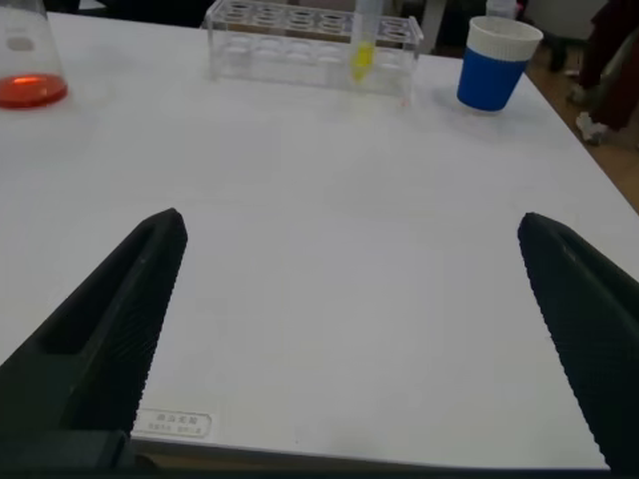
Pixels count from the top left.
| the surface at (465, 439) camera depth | 22.7 cm |
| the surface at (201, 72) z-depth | 52.7 cm |
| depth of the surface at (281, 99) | 49.4 cm |
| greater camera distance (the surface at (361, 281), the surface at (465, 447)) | the surface at (361, 281) |
